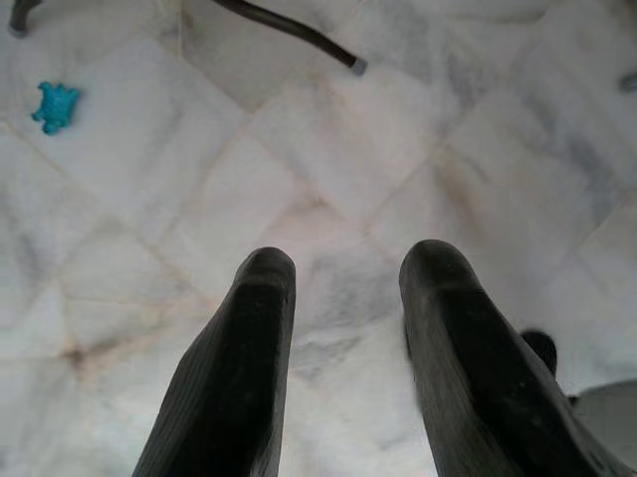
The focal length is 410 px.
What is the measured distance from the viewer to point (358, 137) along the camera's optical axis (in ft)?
2.199

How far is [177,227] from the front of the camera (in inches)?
26.74

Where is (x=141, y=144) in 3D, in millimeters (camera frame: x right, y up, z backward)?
(-316, 168, -691)

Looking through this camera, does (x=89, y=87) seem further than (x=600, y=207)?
Yes

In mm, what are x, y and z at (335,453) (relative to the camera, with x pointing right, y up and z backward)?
(18, -335, -635)

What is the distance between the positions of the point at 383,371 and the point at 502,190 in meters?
0.349

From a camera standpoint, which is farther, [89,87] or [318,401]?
[89,87]

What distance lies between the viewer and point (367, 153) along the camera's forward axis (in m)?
0.668

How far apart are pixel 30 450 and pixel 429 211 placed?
0.766 m

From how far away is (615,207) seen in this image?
2.117ft

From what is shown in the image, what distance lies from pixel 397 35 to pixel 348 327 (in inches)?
19.63

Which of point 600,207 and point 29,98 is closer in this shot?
point 600,207

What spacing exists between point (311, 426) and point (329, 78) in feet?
1.884

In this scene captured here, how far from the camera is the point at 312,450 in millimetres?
637

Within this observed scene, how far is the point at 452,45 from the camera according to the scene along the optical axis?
2.223ft

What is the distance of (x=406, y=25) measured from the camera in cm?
68.2

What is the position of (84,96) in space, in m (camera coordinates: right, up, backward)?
(-0.428, 0.258, -0.707)

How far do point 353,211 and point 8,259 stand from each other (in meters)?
0.601

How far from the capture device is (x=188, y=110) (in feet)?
2.266

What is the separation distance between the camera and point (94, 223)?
0.687 metres

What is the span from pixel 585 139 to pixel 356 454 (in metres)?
0.631
